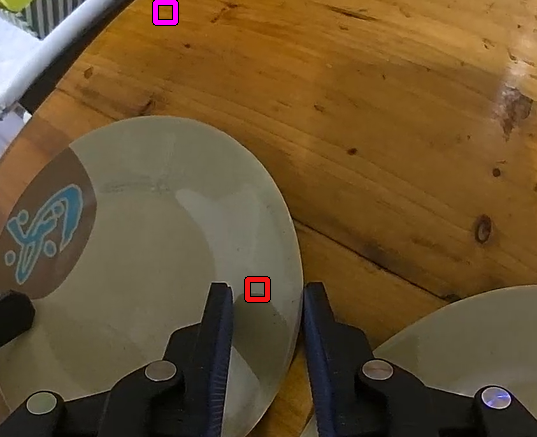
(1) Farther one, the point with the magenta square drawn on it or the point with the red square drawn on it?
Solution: the point with the magenta square drawn on it
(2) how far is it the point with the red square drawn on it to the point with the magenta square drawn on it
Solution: 211 millimetres
